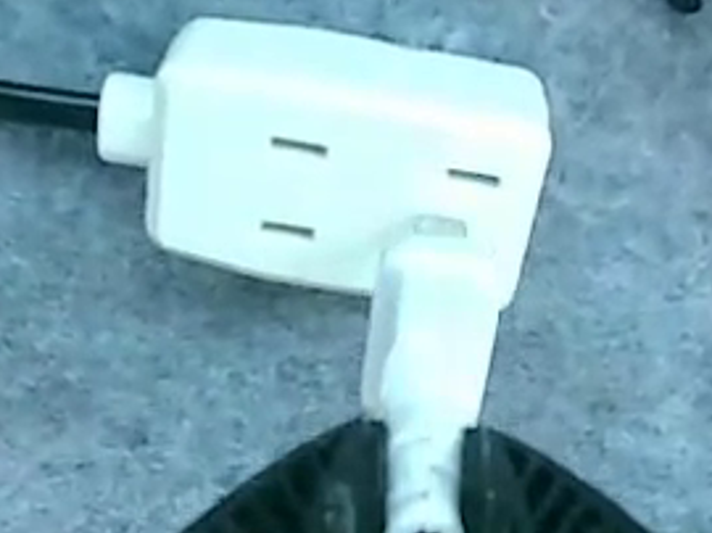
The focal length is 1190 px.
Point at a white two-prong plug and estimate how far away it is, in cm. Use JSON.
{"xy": [428, 354], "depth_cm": 13.7}
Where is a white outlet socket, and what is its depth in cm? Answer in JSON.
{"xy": [328, 149], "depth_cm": 15.0}
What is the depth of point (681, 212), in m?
0.175
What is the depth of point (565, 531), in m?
0.114
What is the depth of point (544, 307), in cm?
18.2
